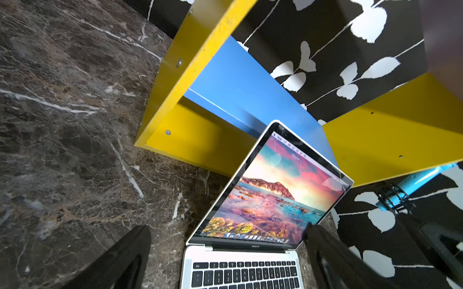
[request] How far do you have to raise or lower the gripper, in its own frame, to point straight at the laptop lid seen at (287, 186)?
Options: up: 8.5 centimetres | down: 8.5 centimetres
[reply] down: 8.5 centimetres
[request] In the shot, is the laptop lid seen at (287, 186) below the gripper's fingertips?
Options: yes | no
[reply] no
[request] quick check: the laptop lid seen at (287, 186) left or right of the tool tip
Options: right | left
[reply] right
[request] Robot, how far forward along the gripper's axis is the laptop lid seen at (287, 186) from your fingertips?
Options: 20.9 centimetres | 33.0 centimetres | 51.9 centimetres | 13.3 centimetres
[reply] 13.3 centimetres
